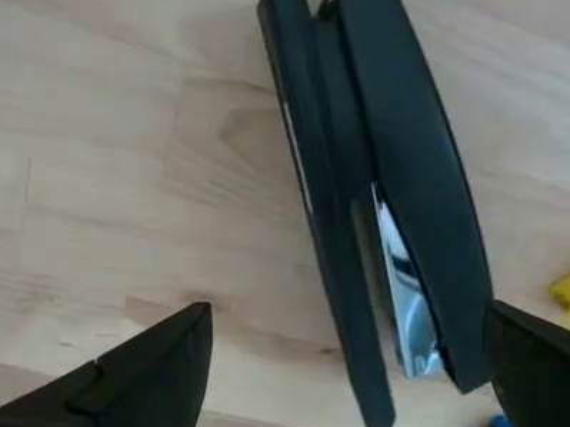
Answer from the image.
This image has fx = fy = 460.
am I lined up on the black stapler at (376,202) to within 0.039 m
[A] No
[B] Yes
[B] Yes
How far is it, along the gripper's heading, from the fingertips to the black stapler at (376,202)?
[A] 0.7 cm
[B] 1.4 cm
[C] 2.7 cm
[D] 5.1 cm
[D] 5.1 cm
